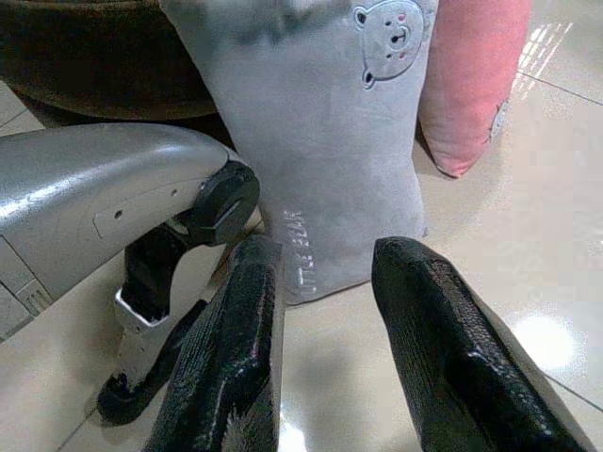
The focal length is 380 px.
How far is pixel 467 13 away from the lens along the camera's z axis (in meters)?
0.458

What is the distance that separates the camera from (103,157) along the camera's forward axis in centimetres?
24.7

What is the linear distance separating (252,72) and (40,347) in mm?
509

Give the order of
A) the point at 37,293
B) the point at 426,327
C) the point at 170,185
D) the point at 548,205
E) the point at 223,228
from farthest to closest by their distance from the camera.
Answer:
the point at 548,205, the point at 223,228, the point at 170,185, the point at 37,293, the point at 426,327

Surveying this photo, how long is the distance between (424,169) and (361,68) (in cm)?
36.7

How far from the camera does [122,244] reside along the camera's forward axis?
274 mm

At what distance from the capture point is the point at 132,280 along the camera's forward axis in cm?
41.4

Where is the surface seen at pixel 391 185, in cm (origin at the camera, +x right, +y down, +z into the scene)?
(10.5, -4.3, 44.2)

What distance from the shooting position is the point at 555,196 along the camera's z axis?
647mm

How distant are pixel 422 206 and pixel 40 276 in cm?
43.6

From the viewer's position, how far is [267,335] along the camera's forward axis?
0.200 ft

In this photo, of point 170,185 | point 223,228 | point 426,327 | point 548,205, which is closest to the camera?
point 426,327

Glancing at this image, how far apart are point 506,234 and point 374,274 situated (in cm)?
59.9

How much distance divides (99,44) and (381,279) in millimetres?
427

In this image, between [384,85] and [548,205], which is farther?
[548,205]

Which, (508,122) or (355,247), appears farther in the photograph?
(508,122)

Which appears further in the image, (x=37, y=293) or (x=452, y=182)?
(x=452, y=182)

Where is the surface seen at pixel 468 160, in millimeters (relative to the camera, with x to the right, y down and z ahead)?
(280, -104, 634)

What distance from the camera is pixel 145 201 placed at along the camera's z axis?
0.279 meters

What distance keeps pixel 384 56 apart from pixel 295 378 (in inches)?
16.11

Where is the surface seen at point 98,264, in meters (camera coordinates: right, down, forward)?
(-0.138, 0.028, 0.262)

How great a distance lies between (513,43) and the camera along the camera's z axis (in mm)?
502

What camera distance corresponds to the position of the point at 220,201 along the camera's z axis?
1.100 feet
